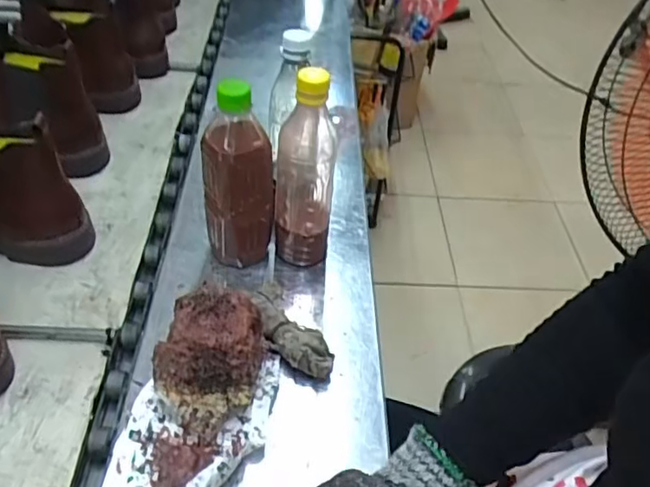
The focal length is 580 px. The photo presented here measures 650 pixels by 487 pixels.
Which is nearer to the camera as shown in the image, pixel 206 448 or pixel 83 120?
pixel 206 448

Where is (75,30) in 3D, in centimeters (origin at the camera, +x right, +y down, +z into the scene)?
(-33.5, -28.6, 78.0)

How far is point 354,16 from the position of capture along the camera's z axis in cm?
140.6

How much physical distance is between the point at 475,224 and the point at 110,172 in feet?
4.05

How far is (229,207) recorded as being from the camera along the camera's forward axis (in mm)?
572

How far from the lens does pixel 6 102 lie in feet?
2.30

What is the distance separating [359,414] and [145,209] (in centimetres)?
38.0

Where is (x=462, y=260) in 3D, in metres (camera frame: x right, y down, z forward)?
(0.390, 0.048, 1.646)

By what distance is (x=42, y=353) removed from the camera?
0.57 meters

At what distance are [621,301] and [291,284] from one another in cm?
35.6

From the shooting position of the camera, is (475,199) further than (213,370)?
Yes

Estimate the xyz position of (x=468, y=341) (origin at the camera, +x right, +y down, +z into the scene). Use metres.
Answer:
(0.381, 0.261, 1.541)

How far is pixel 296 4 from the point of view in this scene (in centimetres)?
124.6

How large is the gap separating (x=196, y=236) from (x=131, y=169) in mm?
193

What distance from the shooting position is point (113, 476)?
1.488ft

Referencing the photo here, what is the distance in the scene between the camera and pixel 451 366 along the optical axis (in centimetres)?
152.6

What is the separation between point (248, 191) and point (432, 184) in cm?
142.6

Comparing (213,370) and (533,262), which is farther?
(533,262)

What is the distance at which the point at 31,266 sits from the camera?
655 mm

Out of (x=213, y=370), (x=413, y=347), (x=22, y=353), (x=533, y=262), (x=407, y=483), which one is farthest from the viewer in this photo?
(x=533, y=262)

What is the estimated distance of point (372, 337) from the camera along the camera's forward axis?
578mm

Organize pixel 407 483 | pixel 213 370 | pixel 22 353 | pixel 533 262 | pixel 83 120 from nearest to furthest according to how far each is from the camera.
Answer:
pixel 407 483, pixel 213 370, pixel 22 353, pixel 83 120, pixel 533 262

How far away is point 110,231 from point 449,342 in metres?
1.06
